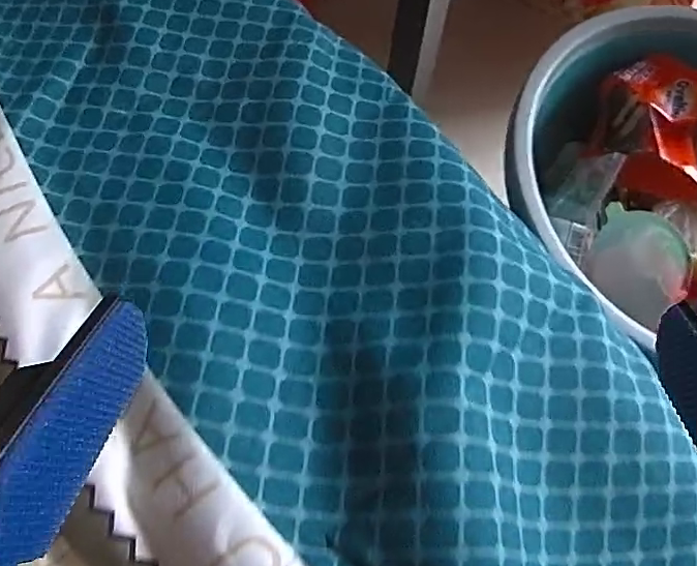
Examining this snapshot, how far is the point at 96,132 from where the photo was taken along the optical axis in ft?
0.80

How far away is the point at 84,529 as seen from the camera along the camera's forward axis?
0.18m

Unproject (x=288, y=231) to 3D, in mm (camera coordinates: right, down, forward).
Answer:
(-22, -19, 235)

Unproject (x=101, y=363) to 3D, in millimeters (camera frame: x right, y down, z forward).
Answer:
(-41, 15, 102)

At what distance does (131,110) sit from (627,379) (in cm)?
22.1

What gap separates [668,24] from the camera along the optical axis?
1.077ft

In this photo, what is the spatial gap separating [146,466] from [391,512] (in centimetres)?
7.3

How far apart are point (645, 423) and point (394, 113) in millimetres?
160

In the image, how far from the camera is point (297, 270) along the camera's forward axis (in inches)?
8.96

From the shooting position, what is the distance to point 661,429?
200 millimetres

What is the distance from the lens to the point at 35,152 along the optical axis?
237 mm

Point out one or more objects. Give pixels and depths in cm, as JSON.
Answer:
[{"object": "teal checked bedcover", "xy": [312, 205], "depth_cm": 23.8}]

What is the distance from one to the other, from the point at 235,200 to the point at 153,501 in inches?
4.54

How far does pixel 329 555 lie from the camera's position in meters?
0.17

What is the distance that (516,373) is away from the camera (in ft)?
0.68

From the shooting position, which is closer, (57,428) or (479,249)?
(57,428)

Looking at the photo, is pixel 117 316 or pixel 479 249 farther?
pixel 479 249

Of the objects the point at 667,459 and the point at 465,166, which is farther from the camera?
the point at 465,166
